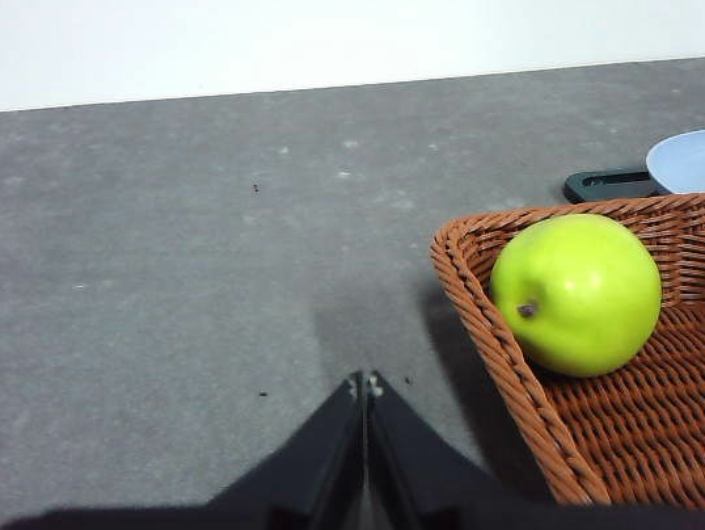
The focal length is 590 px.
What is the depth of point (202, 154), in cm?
57.4
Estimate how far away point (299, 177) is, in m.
0.525
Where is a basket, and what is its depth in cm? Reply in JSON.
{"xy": [674, 428], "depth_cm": 26.0}
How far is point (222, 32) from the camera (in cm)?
69.4
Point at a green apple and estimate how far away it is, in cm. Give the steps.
Location: (574, 284)
Edge pixels: (538, 222), (623, 364)
Size in pixels = √((623 − 538)² + (364 − 222)²) = 165 px
Actual size ≈ 7.2 cm
Distance = focal length × actual size ÷ size in pixels = 590 × 7.2 ÷ 165 = 25.7 cm
